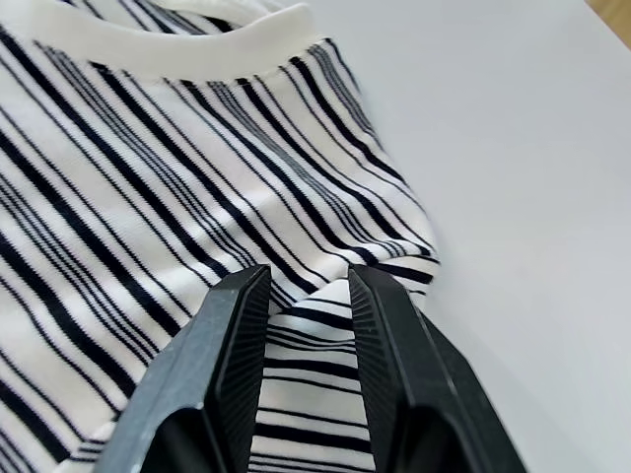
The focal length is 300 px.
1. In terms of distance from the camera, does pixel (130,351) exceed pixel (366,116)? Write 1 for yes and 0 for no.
0
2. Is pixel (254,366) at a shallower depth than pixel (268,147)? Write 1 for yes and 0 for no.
1
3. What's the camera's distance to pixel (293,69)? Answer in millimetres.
Roughly 128 mm.
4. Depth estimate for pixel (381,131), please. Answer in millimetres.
Roughly 132 mm.
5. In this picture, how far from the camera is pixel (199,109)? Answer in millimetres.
Roughly 116 mm.
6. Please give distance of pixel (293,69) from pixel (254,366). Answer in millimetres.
Roughly 120 mm.
